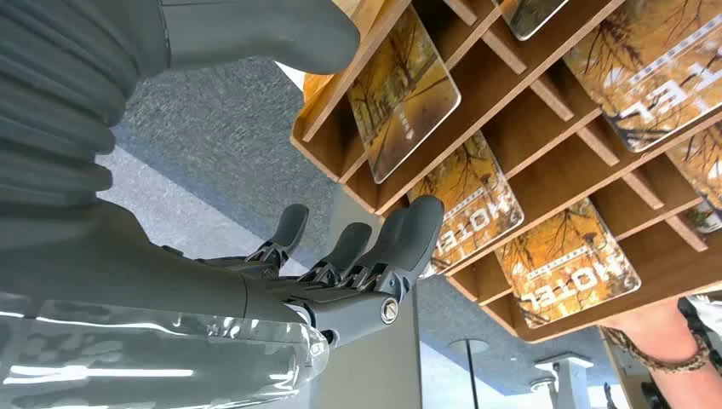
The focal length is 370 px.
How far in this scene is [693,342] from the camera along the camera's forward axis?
25.2 cm

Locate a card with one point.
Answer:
(473, 209)

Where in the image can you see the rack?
[545, 111]
